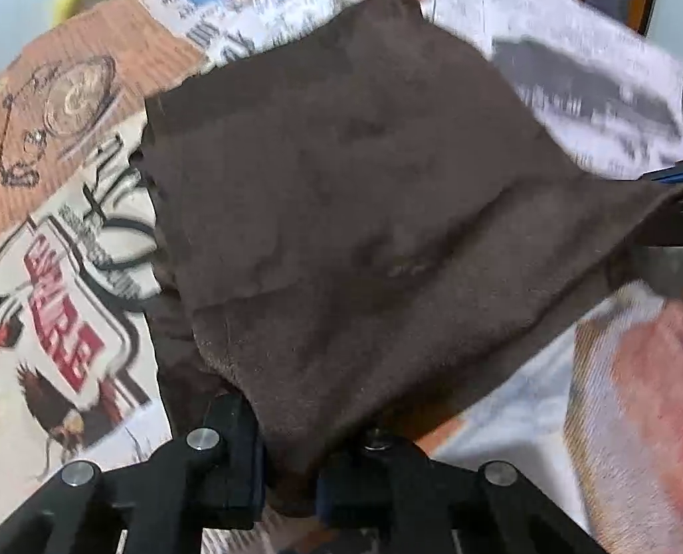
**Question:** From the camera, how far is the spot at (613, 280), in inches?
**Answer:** about 5.8 inches

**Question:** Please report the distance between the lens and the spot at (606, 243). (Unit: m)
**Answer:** about 0.140 meters

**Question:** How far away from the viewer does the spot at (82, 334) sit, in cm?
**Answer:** about 23.9 centimeters

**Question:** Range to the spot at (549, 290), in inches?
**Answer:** about 5.2 inches

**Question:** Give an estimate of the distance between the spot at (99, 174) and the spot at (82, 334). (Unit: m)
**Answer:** about 0.228 meters

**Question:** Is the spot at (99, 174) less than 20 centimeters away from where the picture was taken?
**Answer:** no

